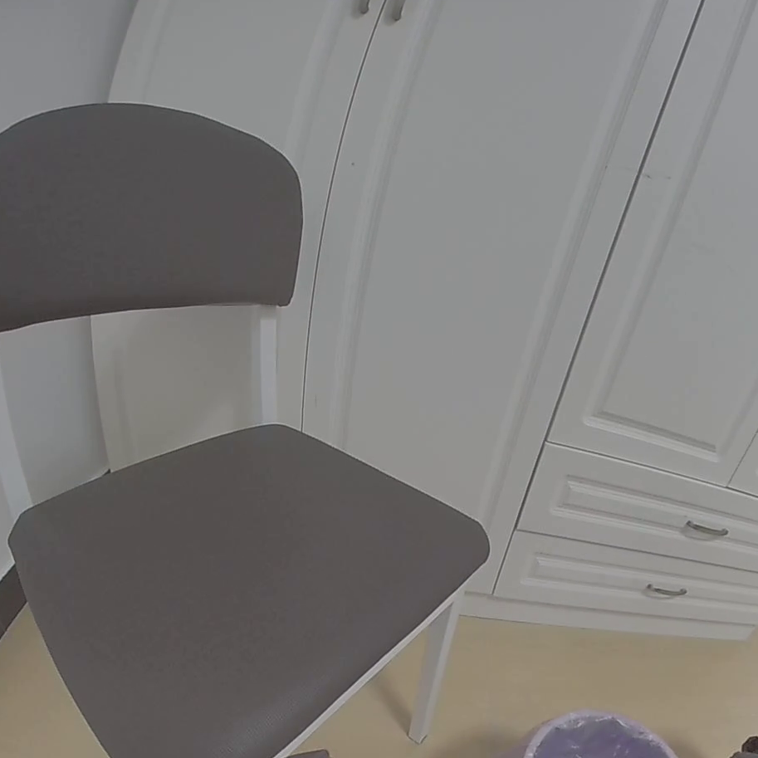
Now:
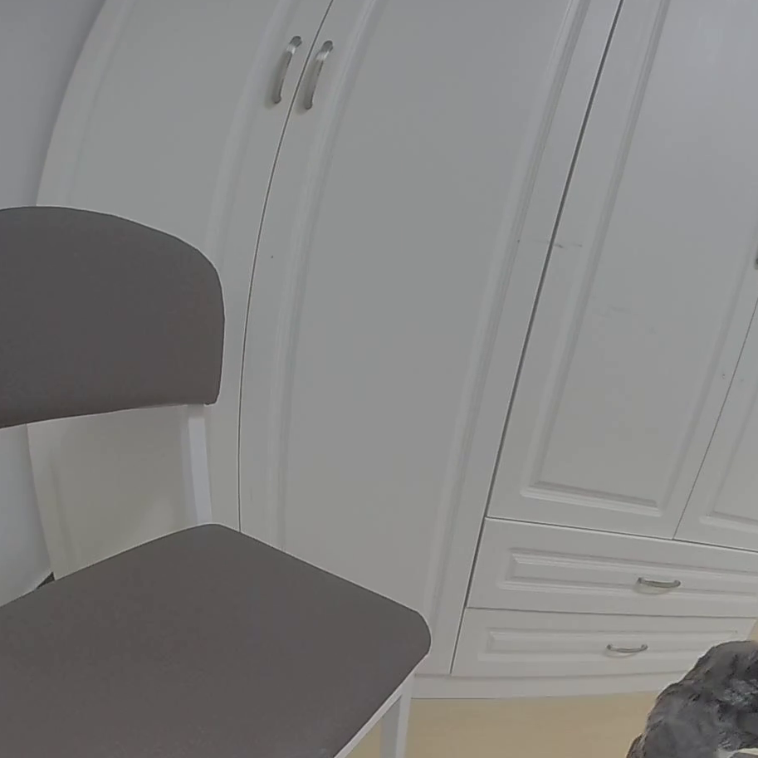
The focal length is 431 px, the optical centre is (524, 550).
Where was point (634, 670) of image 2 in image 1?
[671, 613]
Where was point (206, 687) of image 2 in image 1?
[273, 571]
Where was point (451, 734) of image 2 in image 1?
[486, 652]
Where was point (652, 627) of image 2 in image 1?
[693, 572]
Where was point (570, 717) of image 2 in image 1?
[602, 651]
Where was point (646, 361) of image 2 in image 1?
[723, 303]
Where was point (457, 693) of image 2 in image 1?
[496, 614]
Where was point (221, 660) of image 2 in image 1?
[288, 548]
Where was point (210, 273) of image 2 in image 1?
[291, 176]
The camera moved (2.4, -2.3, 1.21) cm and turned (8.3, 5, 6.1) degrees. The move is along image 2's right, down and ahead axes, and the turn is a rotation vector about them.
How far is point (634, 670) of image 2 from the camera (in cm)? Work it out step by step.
Match in image 1: (671, 613)
Lens distortion: small
Corrected for the turn = (671, 613) rotated by (-8.3, -5, -6.1) degrees = (643, 662)
Parallax in x = 643 − 634 = 9 px, too small to triangulate
Depth ≈ 103.2 cm
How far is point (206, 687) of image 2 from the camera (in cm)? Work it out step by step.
Match in image 1: (273, 571)
Lens distortion: too large to triangulate
Depth ≈ 28.1 cm
